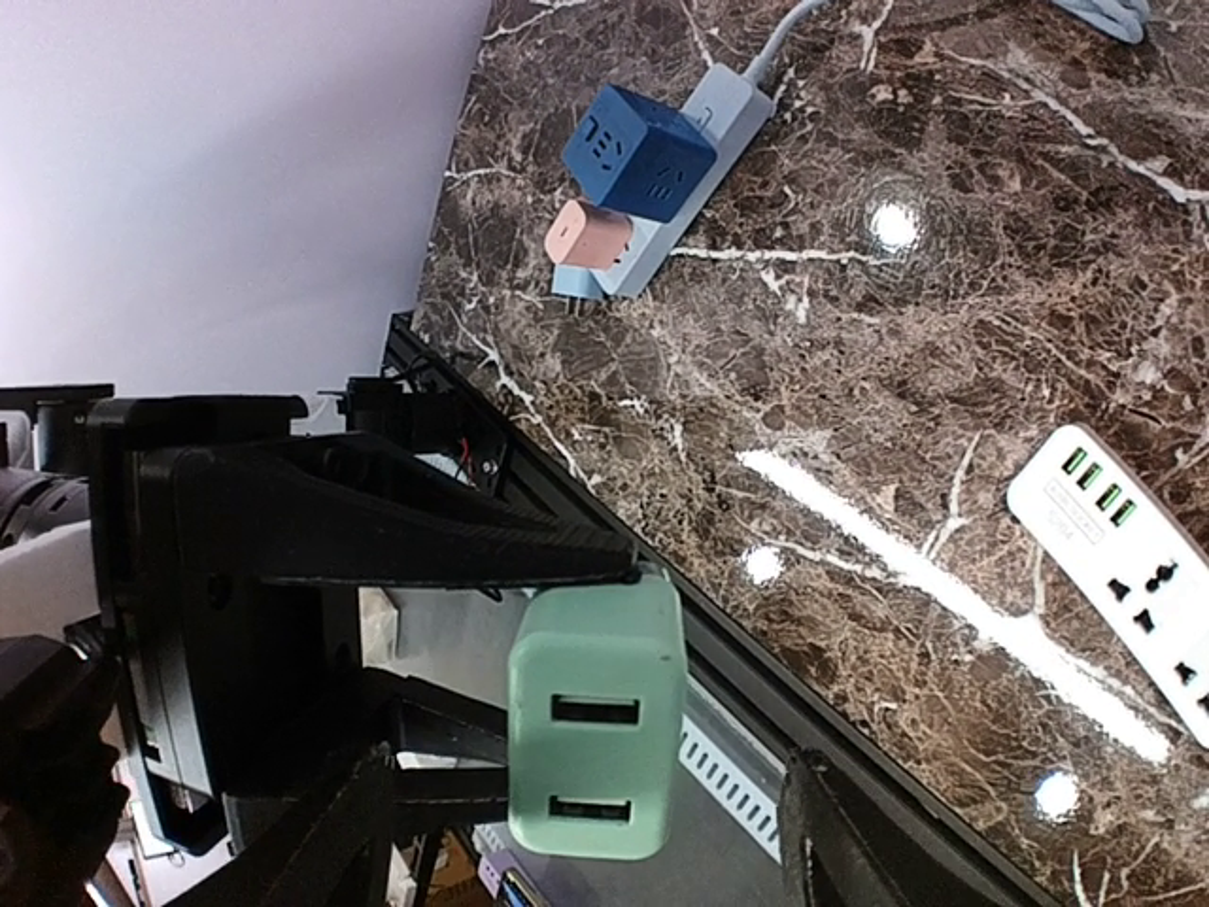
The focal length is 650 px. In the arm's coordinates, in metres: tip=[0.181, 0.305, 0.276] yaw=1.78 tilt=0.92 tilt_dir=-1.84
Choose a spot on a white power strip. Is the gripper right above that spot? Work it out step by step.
White power strip: at (1130, 558)
Going straight down, the gripper lands at: (589, 783)
Gap right in the image ≈ 0.062 m
Gap up in the image ≈ 0.000 m
Image right, in the arm's axes = (cos(yaw), sin(yaw)) = (cos(1.78), sin(1.78)) = (-0.208, 0.978)
Image up, in the arm's axes = (-sin(yaw), cos(yaw)) = (-0.978, -0.208)
Move = gap right × image right + gap up × image up = 0.062 × (-0.208, 0.978) + 0.000 × (-0.978, -0.208) = (-0.013, 0.061) m
New position = tip + move = (0.181, 0.305) + (-0.013, 0.061) = (0.168, 0.366) m
Length of the move = √((-0.013)² + 0.061²) = 0.062 m
Lined up (within 0.02 m)? 0.062 ≥ 0.02, so no
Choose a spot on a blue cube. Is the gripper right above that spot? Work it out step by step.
Blue cube: at (635, 155)
Going straight down, the gripper lands at: (589, 783)
Gap right in the image ≈ -0.175 m (measured parallel to the ground, though from here the point appears right of the landing spot)
Gap up in the image ≈ 0.198 m
Image right, in the arm's axes = (cos(yaw), sin(yaw)) = (cos(1.78), sin(1.78)) = (-0.208, 0.978)
Image up, in the arm's axes = (-sin(yaw), cos(yaw)) = (-0.978, -0.208)
Move = gap right × image right + gap up × image up = -0.175 × (-0.208, 0.978) + 0.198 × (-0.978, -0.208) = (-0.157, -0.212) m
New position = tip + move = (0.181, 0.305) + (-0.157, -0.212) = (0.024, 0.093) m
Length of the move = √((-0.157)² + (-0.212)²) = 0.264 m
Lined up (within 0.02 m)? 0.264 ≥ 0.02, so no
